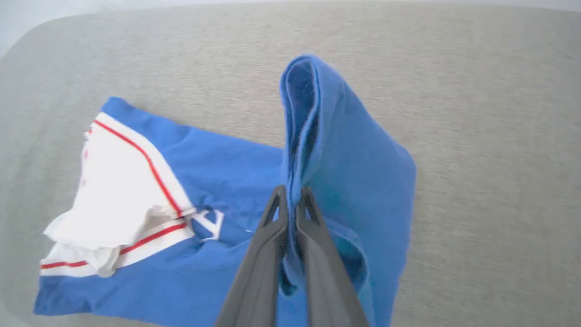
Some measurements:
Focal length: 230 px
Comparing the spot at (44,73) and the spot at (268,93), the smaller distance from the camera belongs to the spot at (268,93).
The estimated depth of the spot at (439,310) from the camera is 6.6 inches.
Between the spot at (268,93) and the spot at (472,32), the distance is 10.0 inches.
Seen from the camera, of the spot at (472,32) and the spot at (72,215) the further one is the spot at (472,32).
